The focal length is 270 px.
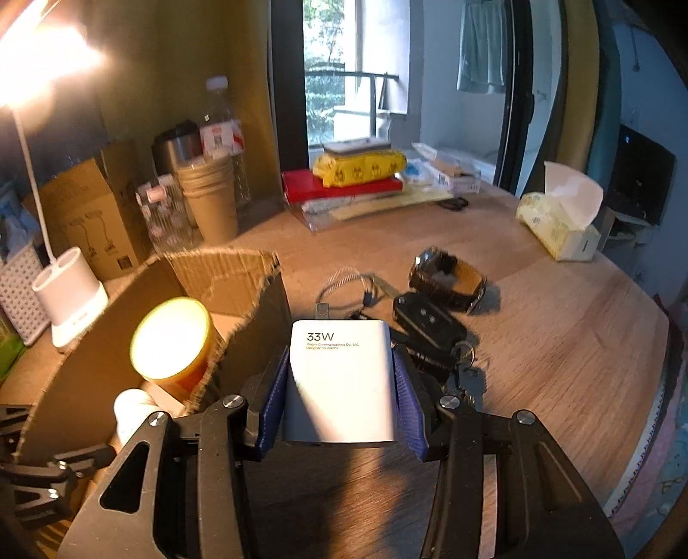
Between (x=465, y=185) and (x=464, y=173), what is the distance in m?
0.025

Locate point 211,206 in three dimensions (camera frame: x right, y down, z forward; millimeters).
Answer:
(-159, -92, 292)

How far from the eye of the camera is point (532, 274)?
0.836 ft

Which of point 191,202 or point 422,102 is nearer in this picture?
point 191,202

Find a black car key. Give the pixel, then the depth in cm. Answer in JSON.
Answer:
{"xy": [430, 320], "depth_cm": 19.6}

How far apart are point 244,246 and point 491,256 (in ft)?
1.018

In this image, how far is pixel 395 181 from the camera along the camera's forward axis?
39.4 centimetres

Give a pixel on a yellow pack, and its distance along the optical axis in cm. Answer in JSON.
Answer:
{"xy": [357, 168], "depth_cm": 36.2}

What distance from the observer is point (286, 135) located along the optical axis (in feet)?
1.563

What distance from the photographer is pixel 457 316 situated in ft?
0.720

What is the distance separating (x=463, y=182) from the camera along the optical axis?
0.419 meters

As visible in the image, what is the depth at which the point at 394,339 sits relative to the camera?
0.589 ft

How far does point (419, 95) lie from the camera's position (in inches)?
68.58

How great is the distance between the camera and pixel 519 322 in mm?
205

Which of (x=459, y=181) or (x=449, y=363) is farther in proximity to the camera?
(x=459, y=181)

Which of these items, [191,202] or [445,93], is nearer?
[191,202]

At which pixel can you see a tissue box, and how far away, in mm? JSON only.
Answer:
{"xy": [559, 224], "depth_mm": 258}

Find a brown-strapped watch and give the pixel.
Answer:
(447, 280)

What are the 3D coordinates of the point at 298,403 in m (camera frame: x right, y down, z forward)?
(-0.016, 0.048, 0.095)

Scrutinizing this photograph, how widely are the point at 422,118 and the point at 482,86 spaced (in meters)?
0.752

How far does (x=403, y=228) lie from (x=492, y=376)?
0.228 meters
